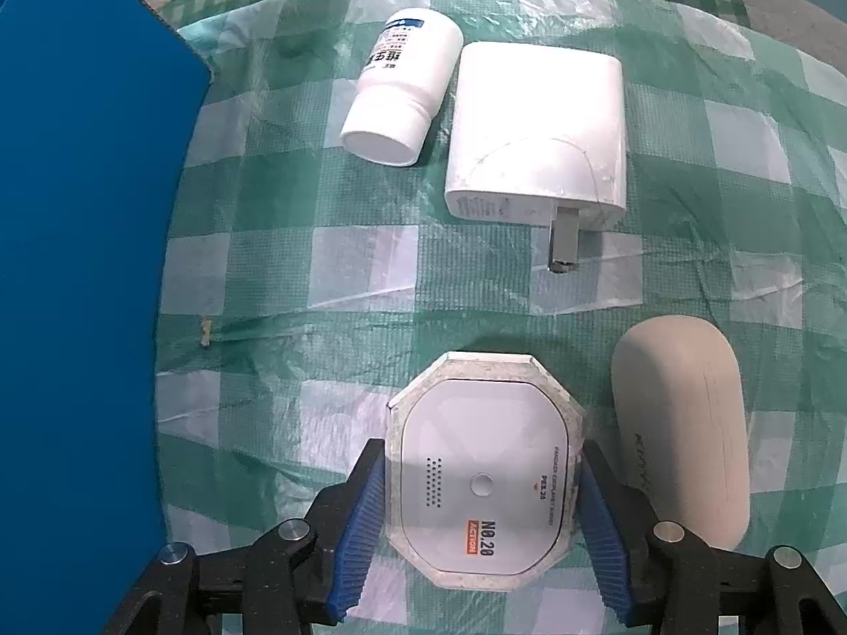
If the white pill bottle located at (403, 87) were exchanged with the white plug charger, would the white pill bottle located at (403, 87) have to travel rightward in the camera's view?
yes
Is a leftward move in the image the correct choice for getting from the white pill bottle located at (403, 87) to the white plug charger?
no
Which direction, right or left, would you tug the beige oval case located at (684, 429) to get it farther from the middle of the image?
right
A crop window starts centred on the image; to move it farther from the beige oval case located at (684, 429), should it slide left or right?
left
